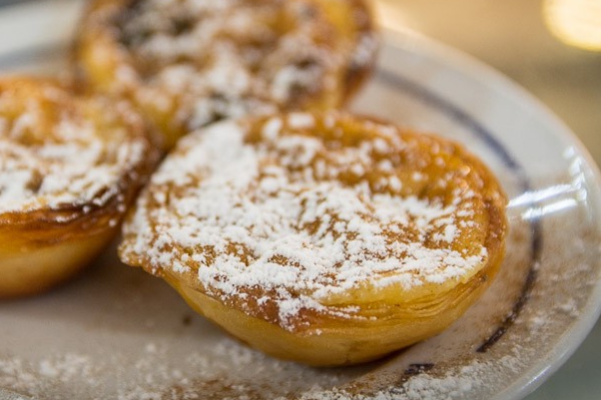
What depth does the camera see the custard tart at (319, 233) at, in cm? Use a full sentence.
The custard tart at (319, 233) sits 24.8 centimetres from the camera.

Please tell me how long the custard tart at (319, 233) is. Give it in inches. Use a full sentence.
From one end to the other, the custard tart at (319, 233) is roughly 2.9 inches.

